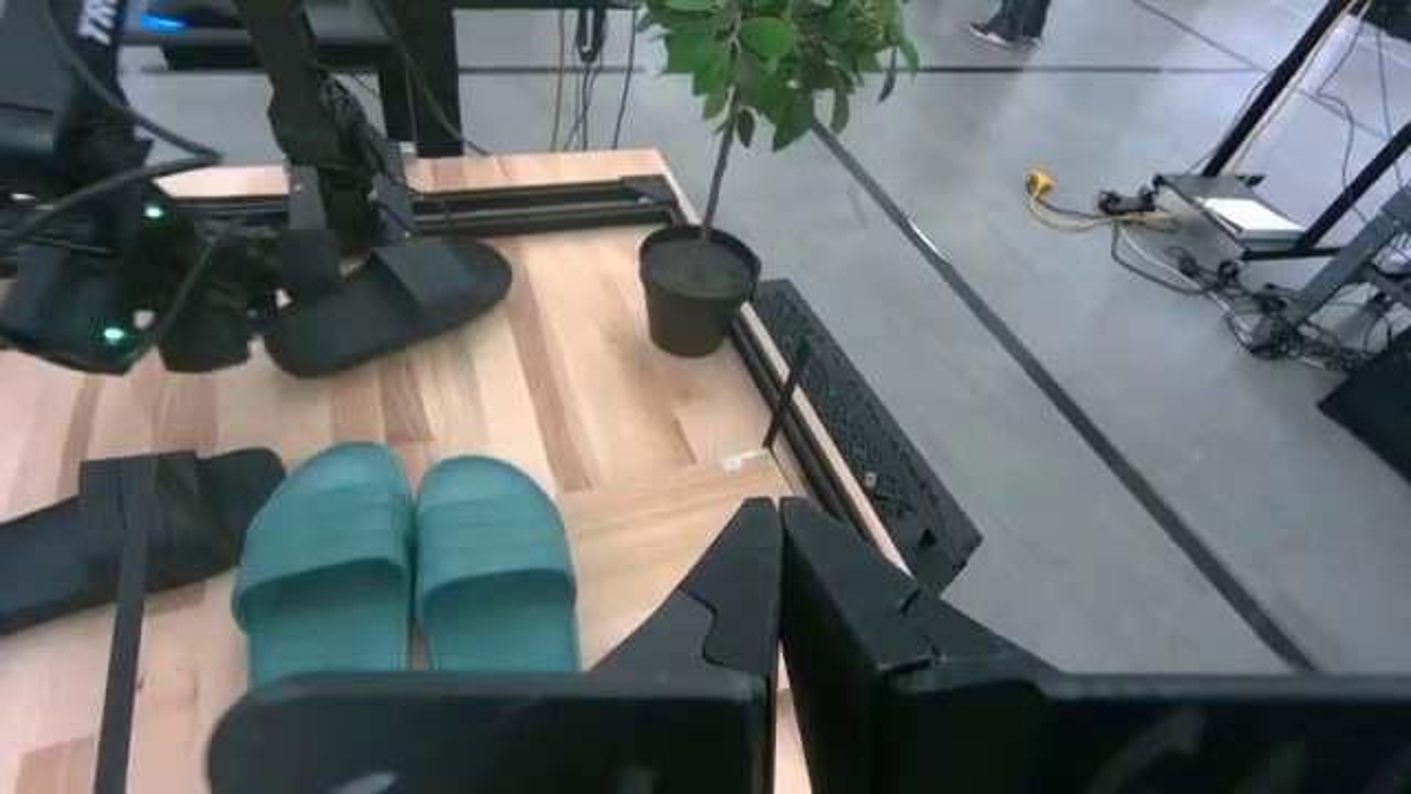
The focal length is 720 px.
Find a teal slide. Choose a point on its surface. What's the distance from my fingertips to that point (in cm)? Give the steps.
Where the fingertips would meet: at (776, 524), depth ≈ 10.9 cm
Teal slide: at (497, 587), depth ≈ 44.2 cm
Ahead = object depth - fingertip depth = 44.2 - 10.9 = 33.3 cm
Right of the fingertips ≈ -14.0 cm
Down from the fingertips ≈ 9.6 cm
Distance = √(ahead² + right² + down²) = √(33.3² + (-14.0)² + 9.6²) = 37.4 cm
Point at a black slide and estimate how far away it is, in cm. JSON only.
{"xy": [199, 497], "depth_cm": 51.2}
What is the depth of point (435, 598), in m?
0.436
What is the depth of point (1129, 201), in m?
3.078
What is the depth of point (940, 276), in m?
2.513
